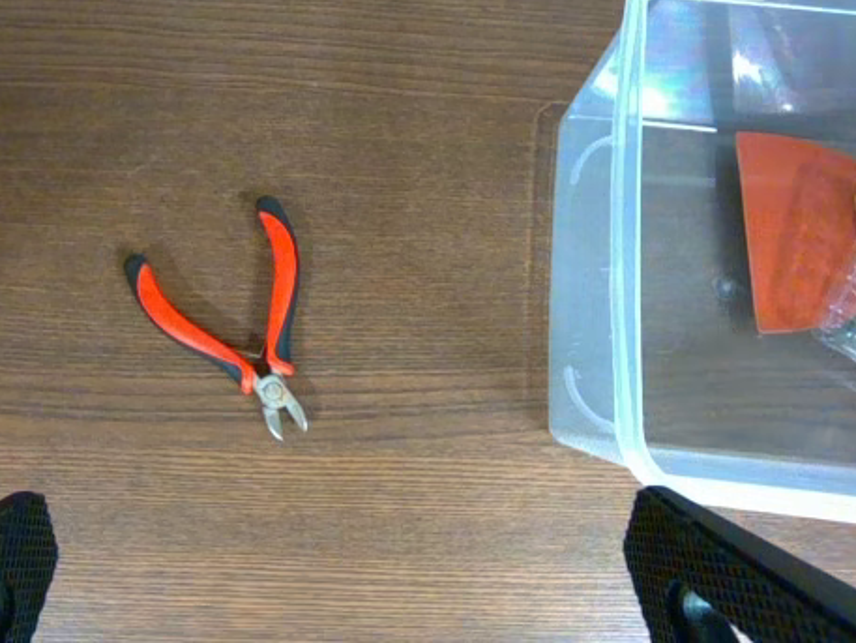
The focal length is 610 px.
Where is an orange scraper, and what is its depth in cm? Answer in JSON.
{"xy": [806, 180], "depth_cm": 30.0}
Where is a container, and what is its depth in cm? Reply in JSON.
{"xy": [744, 418], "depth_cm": 28.3}
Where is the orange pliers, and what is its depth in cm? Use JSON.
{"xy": [265, 383], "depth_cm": 27.1}
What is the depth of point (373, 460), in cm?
27.5
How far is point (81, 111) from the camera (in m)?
0.300
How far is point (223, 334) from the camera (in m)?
0.283
